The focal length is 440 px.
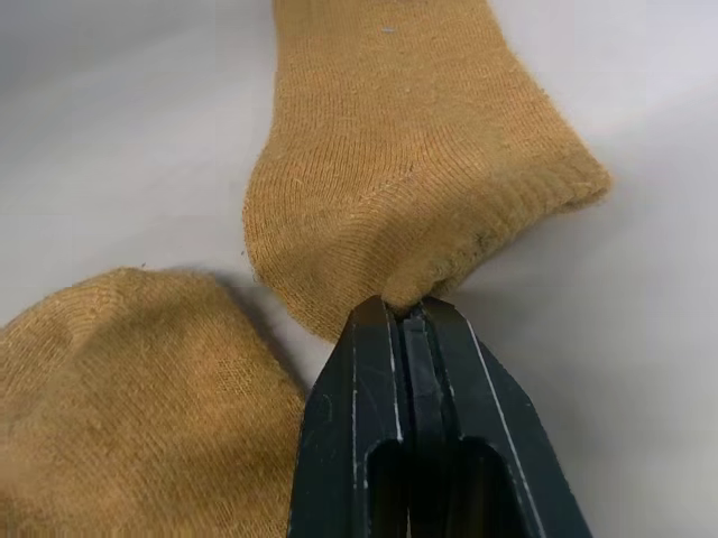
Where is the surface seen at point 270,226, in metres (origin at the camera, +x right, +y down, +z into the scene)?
(-0.019, -0.010, 0.103)

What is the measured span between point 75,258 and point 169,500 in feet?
0.215

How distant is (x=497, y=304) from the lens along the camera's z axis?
91 millimetres

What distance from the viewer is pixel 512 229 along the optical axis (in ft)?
0.301

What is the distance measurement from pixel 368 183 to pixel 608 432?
72 mm

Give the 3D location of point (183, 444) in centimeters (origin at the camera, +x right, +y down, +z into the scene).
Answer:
(-3.2, 3.2, 8.2)

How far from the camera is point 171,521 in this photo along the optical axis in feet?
0.254

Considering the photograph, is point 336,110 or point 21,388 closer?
point 21,388

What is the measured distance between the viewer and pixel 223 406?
8.5cm

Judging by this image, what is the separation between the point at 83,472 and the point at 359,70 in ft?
0.376

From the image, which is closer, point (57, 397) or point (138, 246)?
point (57, 397)

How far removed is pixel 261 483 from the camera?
81mm

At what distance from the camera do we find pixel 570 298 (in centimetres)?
9.3

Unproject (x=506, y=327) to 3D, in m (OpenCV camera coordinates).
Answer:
(0.031, 0.012, 0.090)

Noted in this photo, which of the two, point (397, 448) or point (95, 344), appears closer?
point (397, 448)

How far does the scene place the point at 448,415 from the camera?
6.1cm

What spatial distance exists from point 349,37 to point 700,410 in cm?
12.7

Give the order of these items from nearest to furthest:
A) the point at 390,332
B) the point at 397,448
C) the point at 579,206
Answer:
the point at 397,448 → the point at 390,332 → the point at 579,206

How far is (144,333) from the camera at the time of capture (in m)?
0.091

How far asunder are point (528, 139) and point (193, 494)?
0.339 ft

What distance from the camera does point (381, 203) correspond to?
0.100 metres

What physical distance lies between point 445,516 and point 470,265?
0.159 feet

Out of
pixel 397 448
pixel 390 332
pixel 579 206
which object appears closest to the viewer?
pixel 397 448
